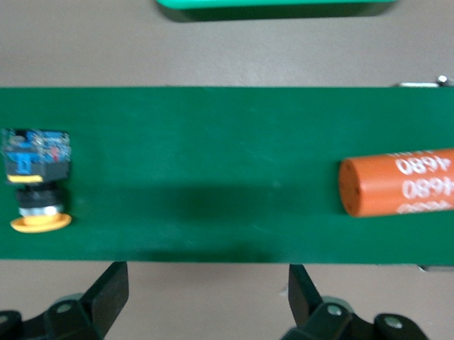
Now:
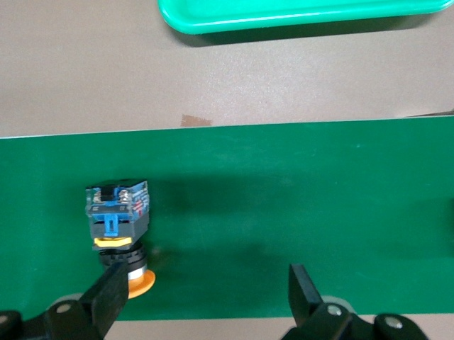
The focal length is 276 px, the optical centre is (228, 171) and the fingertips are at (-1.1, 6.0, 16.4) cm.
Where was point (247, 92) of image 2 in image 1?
[224, 66]
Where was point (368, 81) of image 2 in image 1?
[334, 61]
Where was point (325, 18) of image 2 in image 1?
[297, 0]
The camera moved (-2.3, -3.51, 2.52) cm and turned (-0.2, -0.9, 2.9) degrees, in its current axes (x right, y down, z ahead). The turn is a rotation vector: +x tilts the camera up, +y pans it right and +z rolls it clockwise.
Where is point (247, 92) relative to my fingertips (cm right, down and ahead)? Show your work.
Same point in image 1: (224, 66)
Lens distortion: small
Without the rotation = (224, 66) rotated by (0.2, 0.9, -2.9) degrees = (223, 65)
Parallax in y = 65 − 92 = -27 px
Pixels from centre = 65 − 171 = -106 px
Depth = (focal length × move down − pixels from centre × move ahead) / parallax = (276 × (-3.51) − (-106) × 2.52) / (-27) = (-968.76 − (-267.12)) / (-27) = -701.64 / (-27) = 26.0 cm
Right of the camera = (x − centre x) × depth / focal length = (247 − 228) × 26.0 / 276 = 1.8 cm
Down from the camera = (y − centre y) × depth / focal length = (92 − 171) × 26.0 / 276 = -7.4 cm
Offset = (right, down, depth) − fingertips = (1.8, -7.4, 26.0) − (-1.1, 6.0, 16.4) = (2.9, -13.4, 9.6) cm
Would closing now pinch that exact spot? no
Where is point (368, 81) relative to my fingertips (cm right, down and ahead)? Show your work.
Same point in image 1: (334, 61)
Lens distortion: small
Without the rotation = (334, 61) rotated by (0.2, 0.9, -2.9) degrees = (333, 54)
Parallax in x = 333 − 368 = -35 px
Pixels from centre = 333 − 228 = 105 px
Depth = (focal length × move right − pixels from centre × move ahead) / parallax = (276 × (-2.3) − 105 × 2.52) / (-35) = (-634.8 − 264.6) / (-35) = -899.4 / (-35) = 25.7 cm
Right of the camera ≈ 13.2 cm
Down from the camera ≈ -8.5 cm
Offset = (right, down, depth) − fingertips = (13.2, -8.5, 25.7) − (-1.1, 6.0, 16.4) = (14.3, -14.5, 9.3) cm
Would closing now pinch that exact spot? no
